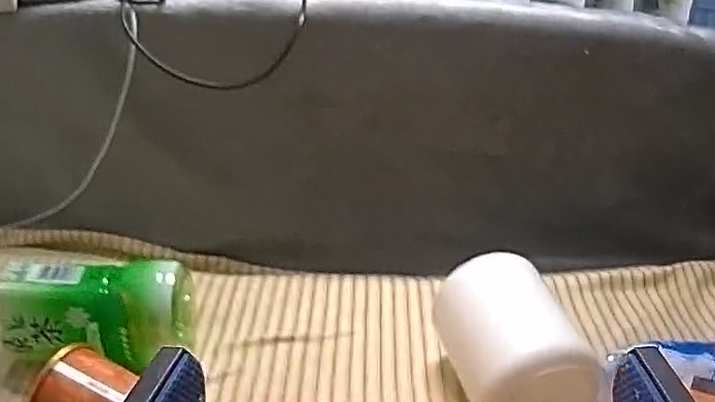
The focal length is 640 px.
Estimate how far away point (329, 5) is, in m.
0.447
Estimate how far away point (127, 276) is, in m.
0.322
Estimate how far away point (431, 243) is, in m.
0.511
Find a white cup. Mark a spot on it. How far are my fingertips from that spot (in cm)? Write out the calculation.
Where the fingertips would meet: at (408, 350), depth ≈ 13.1 cm
White cup: at (526, 372), depth ≈ 28.5 cm
Forward = object depth - fingertip depth = 28.5 - 13.1 = 15.4 cm
Right of the fingertips ≈ 5.5 cm
Down from the fingertips ≈ 5.3 cm
Distance = √(forward² + right² + down²) = √(15.4² + 5.5² + 5.3²) = 17.2 cm
